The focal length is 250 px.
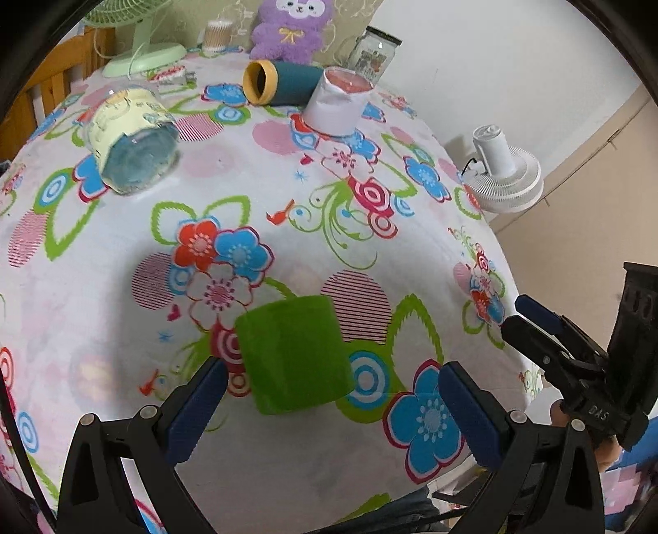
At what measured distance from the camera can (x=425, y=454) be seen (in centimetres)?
14.5

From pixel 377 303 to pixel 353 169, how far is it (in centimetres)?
14.5

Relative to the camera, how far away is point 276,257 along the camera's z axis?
0.166 meters

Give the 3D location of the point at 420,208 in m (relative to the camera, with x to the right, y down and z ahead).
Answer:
(0.099, -0.087, 0.259)

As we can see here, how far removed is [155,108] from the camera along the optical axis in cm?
10.9

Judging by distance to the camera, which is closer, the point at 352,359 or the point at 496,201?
the point at 352,359

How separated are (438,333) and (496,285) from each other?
145 mm

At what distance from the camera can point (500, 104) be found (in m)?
0.523

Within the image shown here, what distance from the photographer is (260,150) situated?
203mm

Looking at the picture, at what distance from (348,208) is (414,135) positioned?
10.82 inches

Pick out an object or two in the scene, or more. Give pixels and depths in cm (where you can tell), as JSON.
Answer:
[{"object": "teal tube", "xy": [284, 82], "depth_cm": 21.3}, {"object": "flowered tablecloth", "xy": [288, 197], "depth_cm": 19.2}, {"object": "white paper-wrapped cup", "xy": [339, 103], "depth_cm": 21.4}, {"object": "yellow label", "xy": [128, 116]}, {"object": "green cup", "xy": [294, 353]}]

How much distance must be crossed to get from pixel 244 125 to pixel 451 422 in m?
0.336

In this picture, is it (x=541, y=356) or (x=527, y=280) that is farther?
(x=527, y=280)

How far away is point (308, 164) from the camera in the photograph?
21.8cm

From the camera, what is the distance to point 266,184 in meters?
0.189

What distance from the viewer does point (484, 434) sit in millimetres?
62

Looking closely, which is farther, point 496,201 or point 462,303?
point 496,201

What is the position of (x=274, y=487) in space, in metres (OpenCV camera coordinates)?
(-0.031, 0.111, 0.105)
